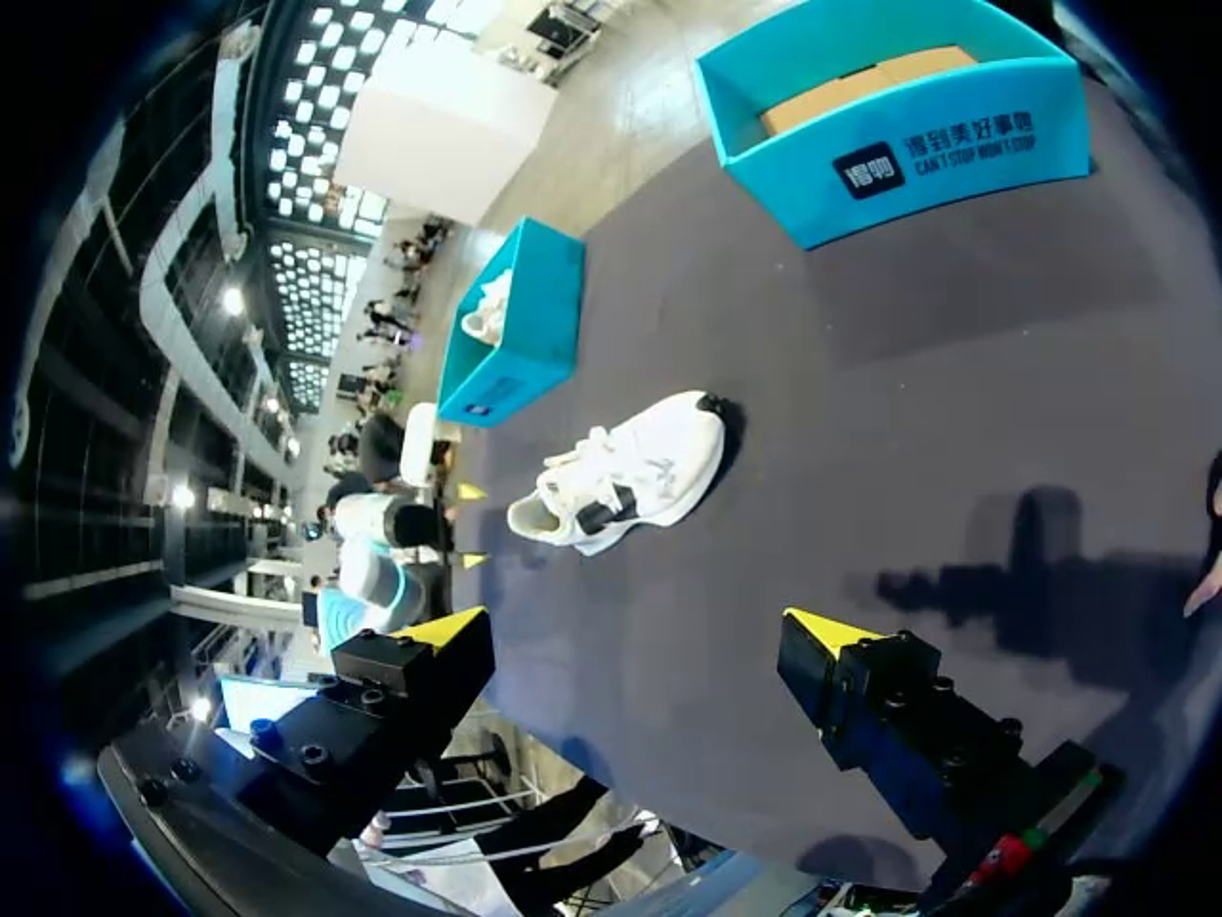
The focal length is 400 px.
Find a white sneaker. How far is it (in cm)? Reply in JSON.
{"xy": [623, 469], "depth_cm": 38.6}
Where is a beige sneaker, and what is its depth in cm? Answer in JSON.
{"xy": [489, 312], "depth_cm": 74.9}
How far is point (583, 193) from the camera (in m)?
2.607
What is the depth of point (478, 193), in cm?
462.4
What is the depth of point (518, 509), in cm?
48.9
